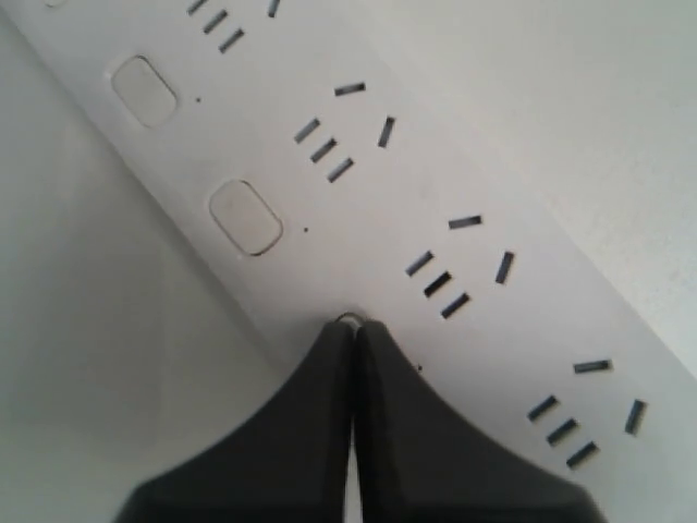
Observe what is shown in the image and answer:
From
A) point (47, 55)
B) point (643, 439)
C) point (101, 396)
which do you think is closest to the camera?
point (643, 439)

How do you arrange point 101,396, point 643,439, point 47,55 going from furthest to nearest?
point 101,396 > point 47,55 > point 643,439

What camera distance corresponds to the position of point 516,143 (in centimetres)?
14.5

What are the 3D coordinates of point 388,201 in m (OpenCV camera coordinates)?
(0.009, -0.009, 0.125)

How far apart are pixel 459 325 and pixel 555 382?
0.95 inches

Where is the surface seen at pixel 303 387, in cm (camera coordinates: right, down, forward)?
(-0.7, 2.4, 8.7)

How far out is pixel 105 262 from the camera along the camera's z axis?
0.526 feet

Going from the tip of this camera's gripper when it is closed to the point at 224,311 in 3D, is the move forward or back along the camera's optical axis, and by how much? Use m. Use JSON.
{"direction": "forward", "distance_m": 0.036}

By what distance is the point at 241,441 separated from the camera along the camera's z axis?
69mm

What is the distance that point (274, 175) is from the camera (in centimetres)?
12.8

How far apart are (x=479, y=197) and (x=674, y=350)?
0.068 metres

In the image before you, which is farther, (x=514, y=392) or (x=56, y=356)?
(x=56, y=356)

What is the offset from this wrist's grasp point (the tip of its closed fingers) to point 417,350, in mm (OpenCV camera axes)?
(14, -8, 4)

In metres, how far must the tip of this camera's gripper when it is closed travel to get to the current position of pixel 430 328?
0.022

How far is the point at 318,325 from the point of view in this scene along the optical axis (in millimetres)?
127

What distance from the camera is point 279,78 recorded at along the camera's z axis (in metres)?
0.128

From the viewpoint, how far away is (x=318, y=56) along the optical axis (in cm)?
12.7

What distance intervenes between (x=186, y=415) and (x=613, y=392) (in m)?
0.113

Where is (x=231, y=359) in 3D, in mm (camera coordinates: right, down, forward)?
(-34, 35, 155)

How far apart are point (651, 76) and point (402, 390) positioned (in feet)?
0.368

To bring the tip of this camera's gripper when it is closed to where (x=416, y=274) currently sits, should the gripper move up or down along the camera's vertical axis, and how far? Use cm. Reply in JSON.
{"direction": "up", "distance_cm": 2.6}

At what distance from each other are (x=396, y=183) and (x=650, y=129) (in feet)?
0.235

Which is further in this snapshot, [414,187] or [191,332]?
[191,332]

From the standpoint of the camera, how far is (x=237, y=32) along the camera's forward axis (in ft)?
0.425

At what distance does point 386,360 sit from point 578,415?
0.052 meters

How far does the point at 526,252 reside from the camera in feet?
0.396
